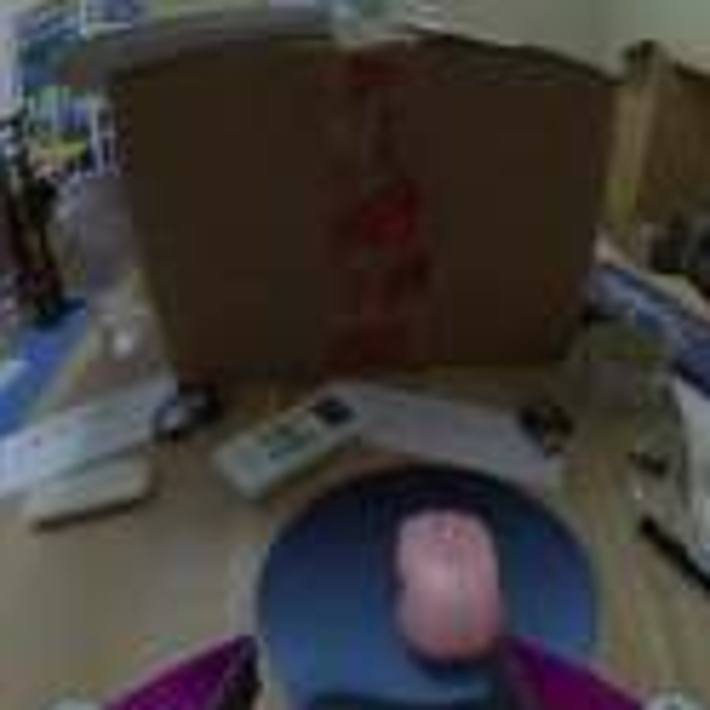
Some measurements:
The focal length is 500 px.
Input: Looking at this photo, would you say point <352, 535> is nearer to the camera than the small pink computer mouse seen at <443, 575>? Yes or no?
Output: no
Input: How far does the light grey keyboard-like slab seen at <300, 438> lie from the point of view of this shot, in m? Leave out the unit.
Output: 0.399
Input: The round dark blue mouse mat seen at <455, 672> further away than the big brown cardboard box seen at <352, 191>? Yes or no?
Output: no
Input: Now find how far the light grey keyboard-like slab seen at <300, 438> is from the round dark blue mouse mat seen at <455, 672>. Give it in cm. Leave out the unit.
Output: 21.9
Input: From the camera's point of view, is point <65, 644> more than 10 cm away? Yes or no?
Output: yes
